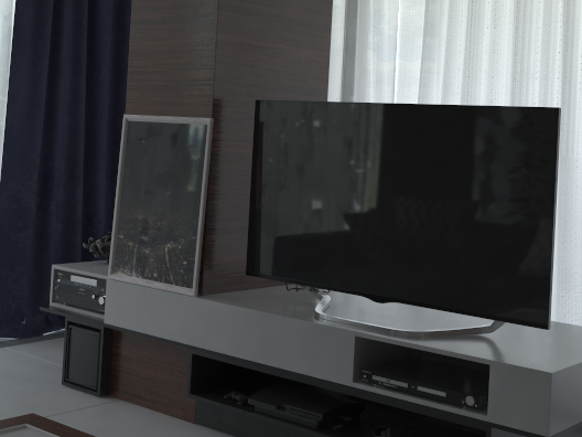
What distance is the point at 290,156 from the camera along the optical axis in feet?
12.4

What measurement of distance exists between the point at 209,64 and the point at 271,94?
39 centimetres

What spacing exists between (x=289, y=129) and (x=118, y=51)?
2193 millimetres

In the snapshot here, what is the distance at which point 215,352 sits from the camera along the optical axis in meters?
3.78

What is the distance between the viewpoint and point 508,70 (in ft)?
15.6

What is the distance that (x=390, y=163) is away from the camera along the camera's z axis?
3.53m

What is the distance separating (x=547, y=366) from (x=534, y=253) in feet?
1.20

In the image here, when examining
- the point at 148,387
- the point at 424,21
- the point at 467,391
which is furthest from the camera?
the point at 424,21

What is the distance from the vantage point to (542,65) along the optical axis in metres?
4.59

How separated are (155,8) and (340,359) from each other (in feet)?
5.36

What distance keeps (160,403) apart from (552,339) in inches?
61.3

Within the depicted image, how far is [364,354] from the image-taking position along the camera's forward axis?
346 cm

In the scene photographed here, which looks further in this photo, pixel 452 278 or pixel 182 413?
pixel 182 413

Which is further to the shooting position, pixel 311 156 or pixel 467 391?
pixel 311 156

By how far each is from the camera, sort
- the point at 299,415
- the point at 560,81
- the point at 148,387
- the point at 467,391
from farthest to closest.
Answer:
the point at 560,81
the point at 148,387
the point at 299,415
the point at 467,391

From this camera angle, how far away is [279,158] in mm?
3822

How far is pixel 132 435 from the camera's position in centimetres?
372

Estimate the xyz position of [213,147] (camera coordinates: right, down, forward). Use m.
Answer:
(-0.31, -0.28, 3.85)

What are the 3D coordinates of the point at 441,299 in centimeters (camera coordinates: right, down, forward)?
(51, 27, 343)

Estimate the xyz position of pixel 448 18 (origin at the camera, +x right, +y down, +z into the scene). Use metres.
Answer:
(0.78, -1.00, 4.86)

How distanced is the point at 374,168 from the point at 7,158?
2337 millimetres

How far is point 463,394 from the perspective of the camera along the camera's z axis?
10.4 feet

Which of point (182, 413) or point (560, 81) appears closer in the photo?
point (182, 413)
